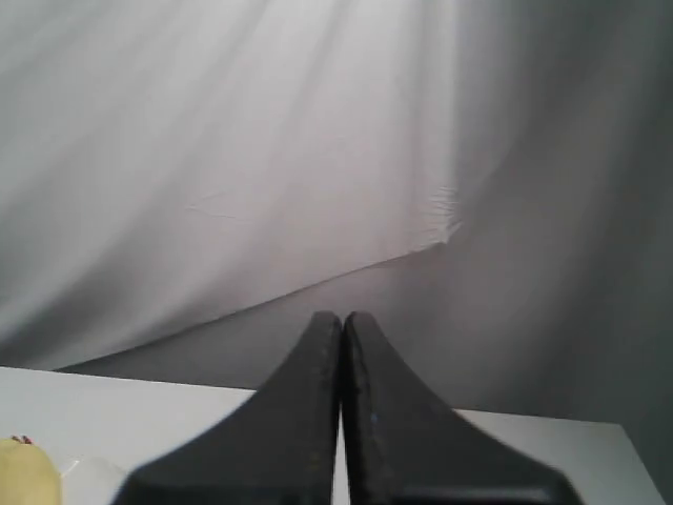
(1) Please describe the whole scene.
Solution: Two dark gripper fingers reach up from the bottom of the view in front of a white tabletop, with grey and white fabric hanging behind it. At the lower left, a rounded yellow object with a bit of red on top is partly cut off by the edge, next to something pale or clear. The rest of the visible tabletop looks empty.
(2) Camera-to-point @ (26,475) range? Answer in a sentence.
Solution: Its depth is about 51.3 cm.
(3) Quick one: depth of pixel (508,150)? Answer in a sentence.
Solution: It's 88.2 cm away.
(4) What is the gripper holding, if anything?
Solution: Nothing that can be seen
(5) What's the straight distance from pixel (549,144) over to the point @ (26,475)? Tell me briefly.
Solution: Close to 84.3 cm.
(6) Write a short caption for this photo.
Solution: Dark gripper over a white table
